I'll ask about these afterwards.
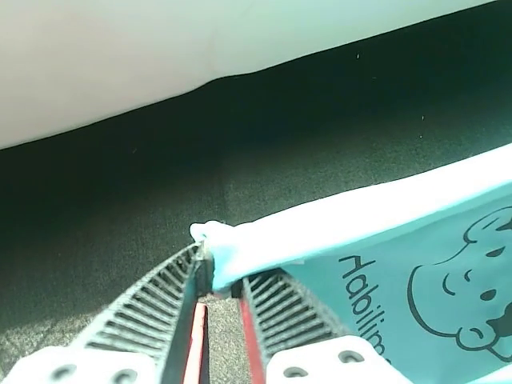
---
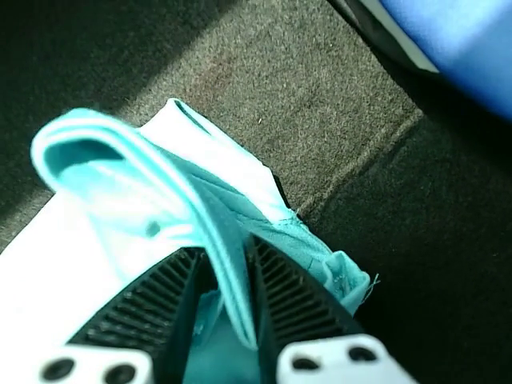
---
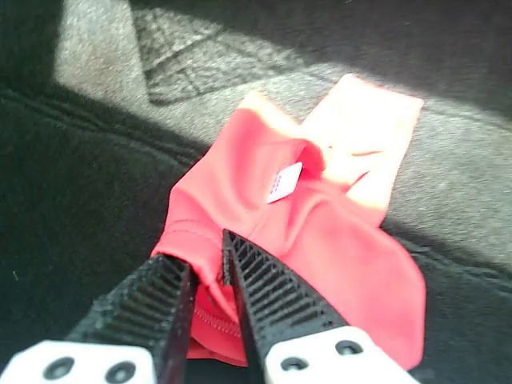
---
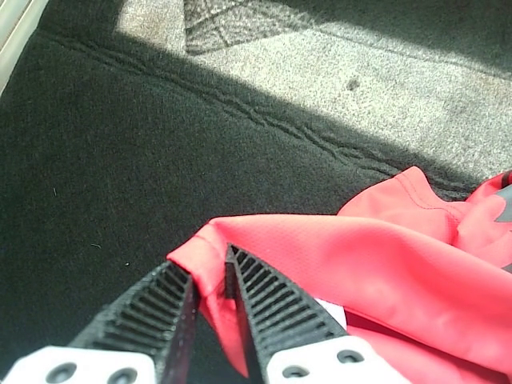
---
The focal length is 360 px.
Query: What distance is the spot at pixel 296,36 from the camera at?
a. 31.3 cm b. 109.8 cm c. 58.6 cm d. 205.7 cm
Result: a
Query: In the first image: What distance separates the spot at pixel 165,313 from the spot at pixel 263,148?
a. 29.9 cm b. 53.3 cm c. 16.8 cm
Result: a
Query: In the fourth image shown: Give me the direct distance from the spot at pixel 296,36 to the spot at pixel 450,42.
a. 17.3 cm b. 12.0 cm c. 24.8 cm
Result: b
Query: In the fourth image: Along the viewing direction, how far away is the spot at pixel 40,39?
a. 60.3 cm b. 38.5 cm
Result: b
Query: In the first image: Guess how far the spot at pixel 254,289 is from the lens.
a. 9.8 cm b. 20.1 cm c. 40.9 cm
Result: a
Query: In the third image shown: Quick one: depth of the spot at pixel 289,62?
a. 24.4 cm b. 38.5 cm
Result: a
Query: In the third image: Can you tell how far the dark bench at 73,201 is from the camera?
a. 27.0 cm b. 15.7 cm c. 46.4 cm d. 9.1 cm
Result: a
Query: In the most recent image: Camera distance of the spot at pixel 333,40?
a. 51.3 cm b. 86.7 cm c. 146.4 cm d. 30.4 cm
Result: d
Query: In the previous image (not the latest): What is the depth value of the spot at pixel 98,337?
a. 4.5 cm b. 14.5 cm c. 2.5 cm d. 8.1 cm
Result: d
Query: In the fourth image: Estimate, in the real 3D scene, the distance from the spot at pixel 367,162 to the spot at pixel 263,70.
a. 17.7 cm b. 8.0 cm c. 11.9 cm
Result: c
